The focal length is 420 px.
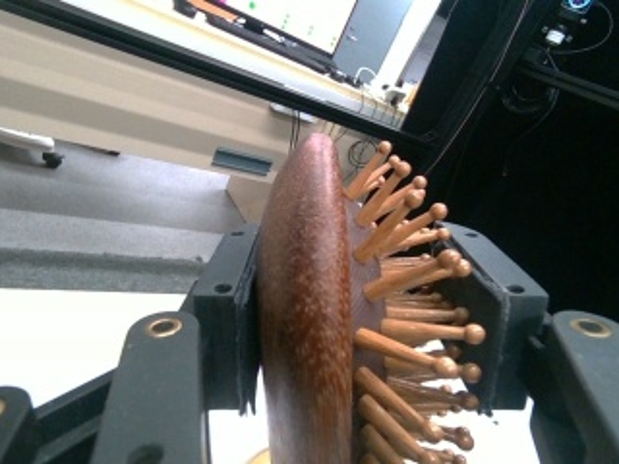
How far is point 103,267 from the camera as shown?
1274 mm

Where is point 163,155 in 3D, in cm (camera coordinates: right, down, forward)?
(-45.8, -24.0, 131.6)

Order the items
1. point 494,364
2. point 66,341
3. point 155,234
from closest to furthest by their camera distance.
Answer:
point 494,364
point 66,341
point 155,234

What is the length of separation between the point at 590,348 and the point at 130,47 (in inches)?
36.69

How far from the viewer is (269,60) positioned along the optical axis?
1.259 meters

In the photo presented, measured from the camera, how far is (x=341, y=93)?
142.4 cm

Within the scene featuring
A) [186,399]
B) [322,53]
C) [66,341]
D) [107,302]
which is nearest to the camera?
[186,399]

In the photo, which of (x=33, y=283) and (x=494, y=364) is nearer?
(x=494, y=364)

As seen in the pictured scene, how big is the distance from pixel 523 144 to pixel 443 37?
415 mm

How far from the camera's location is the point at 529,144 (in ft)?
4.236

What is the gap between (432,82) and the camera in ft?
4.097

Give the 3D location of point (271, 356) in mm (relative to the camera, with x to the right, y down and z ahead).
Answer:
(-7, 23, 77)

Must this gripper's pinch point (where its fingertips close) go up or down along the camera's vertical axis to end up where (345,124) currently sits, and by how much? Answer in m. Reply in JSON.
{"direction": "up", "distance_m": 0.299}

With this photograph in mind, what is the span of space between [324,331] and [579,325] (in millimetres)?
45

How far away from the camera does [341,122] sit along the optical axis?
1.136 m

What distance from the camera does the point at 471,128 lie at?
1.282 m

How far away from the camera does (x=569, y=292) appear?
1.147 m

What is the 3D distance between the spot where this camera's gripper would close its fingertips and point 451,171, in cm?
132.2

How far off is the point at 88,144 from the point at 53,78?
7.76 inches

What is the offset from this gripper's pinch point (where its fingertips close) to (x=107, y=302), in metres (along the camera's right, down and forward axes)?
(-0.177, 0.051, 0.234)

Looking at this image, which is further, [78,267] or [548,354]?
[78,267]

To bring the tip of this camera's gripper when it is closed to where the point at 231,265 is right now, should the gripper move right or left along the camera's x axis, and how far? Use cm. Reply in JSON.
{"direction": "left", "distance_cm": 2.6}

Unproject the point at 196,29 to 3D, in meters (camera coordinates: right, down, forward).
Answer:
(-0.304, -0.545, 1.125)

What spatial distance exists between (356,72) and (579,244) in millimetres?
980

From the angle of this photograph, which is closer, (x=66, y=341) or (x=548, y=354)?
(x=548, y=354)

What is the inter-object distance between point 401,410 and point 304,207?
44 millimetres

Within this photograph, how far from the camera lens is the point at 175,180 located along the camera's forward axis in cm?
195.5
